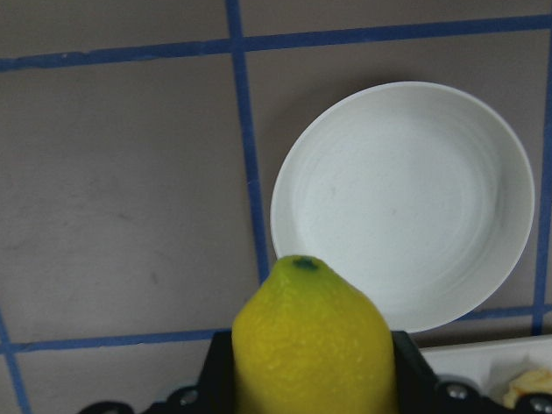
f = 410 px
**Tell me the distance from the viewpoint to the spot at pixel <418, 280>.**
~13.6 inches

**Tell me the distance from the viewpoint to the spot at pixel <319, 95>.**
~12.1 inches

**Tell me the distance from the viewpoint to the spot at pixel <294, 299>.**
~5.9 inches

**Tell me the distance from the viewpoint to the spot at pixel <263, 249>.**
~13.5 inches

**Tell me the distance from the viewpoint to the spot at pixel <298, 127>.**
~12.4 inches

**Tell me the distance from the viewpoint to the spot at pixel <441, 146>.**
~12.3 inches

